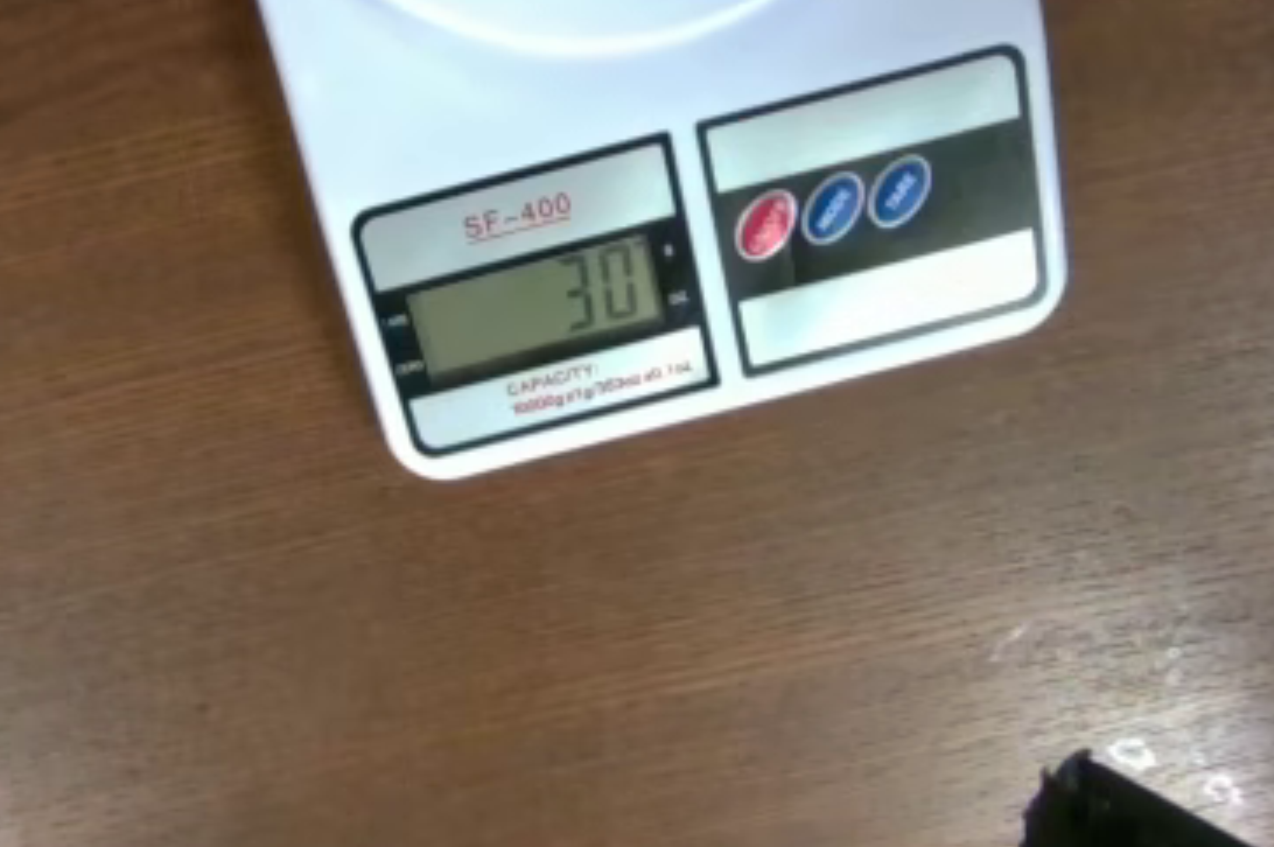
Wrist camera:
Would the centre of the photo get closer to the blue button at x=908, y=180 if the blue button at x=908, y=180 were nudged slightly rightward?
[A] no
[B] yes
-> [A]
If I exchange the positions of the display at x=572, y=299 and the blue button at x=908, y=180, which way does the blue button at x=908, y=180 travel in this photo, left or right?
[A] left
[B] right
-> [A]
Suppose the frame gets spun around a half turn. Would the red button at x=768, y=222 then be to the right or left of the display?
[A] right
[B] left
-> [B]
